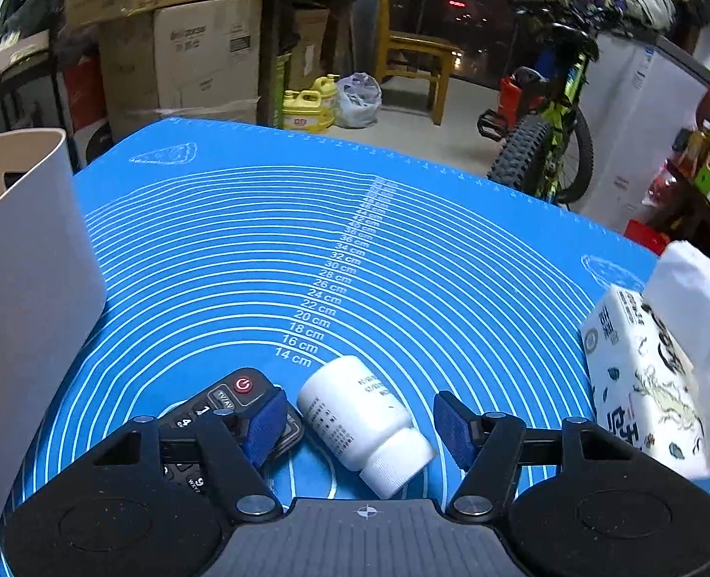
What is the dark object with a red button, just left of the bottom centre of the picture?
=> It is a remote control.
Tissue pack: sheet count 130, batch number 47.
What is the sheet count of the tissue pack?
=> The tissue pack's sheet count is 130.
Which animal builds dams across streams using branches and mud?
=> The beaver builds dams across streams.
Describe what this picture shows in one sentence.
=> A gripper reaches toward items on a blue mat marked with white curved lines, in a cluttered room with boxes and a bike behind.
How far from the camera would you say the bicycle at [547, 130] is?
=> It's about 49.7 centimeters away.
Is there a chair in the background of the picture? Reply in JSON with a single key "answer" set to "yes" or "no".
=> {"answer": "yes"}
Would you say the point at [253, 249] sits under 50 centimeters away from the camera?
=> Yes.
Is the white pill bottle at [364, 423] set back farther from the camera than the blue mat at [320, 243]?
=> No.
